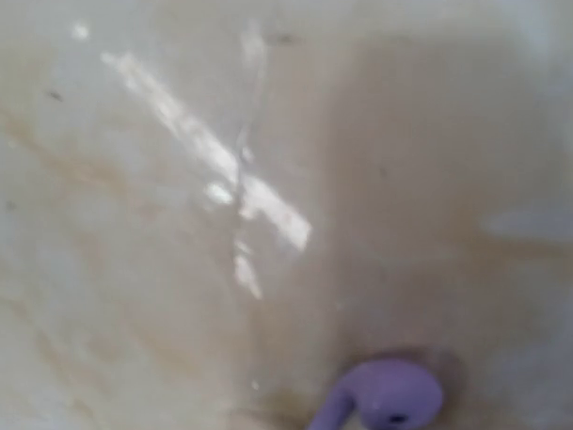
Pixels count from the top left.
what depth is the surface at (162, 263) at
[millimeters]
The depth is 99 millimeters.

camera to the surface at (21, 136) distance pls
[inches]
Maybe 3.9 inches.

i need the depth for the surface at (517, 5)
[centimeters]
6.4 centimeters, roughly.

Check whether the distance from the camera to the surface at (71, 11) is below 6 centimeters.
no

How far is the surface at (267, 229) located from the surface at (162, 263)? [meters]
0.026 meters

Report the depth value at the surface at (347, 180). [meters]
About 0.082 meters.

